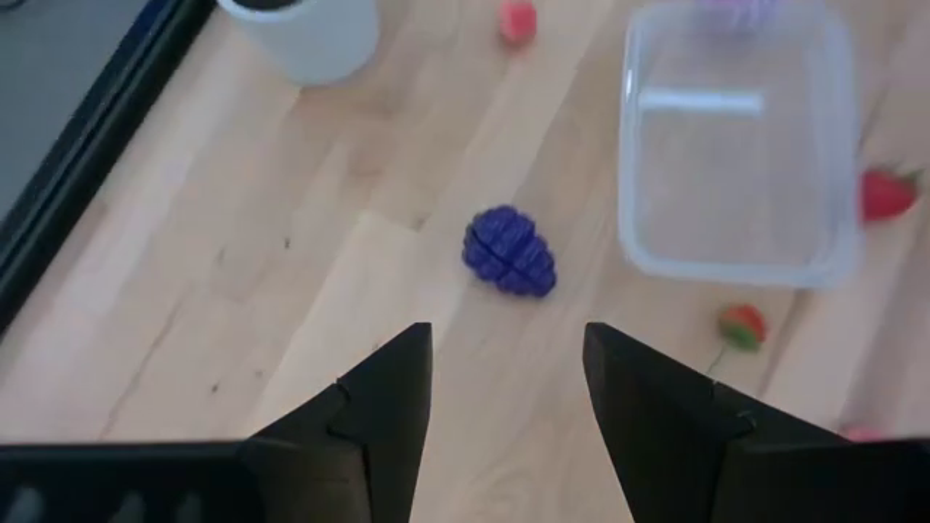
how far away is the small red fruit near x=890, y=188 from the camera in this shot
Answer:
26.7 cm
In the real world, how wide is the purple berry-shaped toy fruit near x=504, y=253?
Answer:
4.2 cm
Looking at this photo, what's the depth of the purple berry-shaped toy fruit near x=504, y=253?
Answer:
27.3 cm
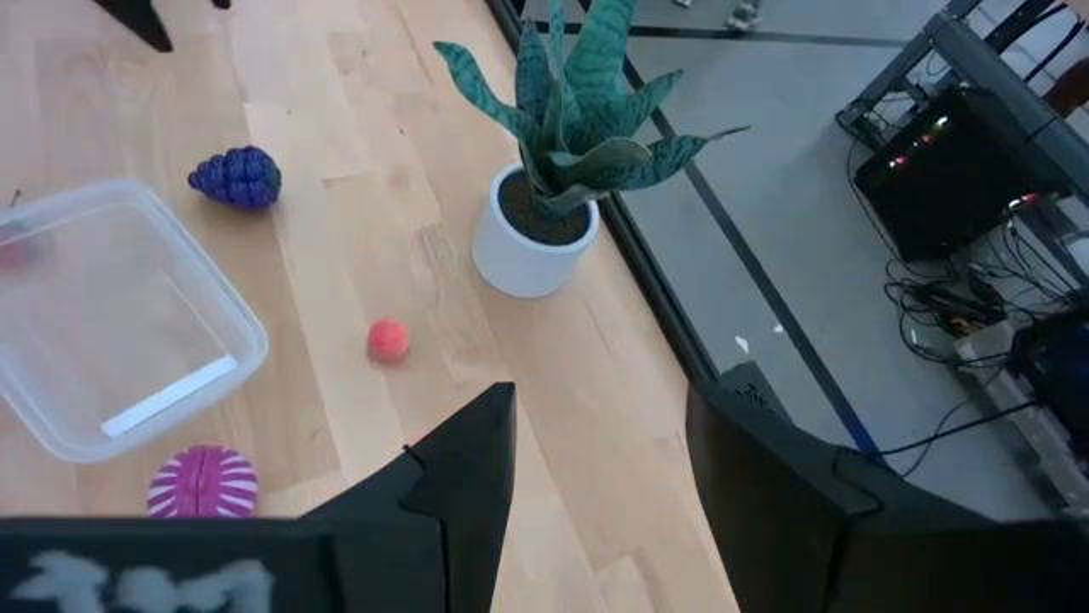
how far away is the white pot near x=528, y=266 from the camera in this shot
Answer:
44.7 cm
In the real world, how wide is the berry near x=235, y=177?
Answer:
4.3 cm
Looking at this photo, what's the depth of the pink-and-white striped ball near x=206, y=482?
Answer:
30.9 cm
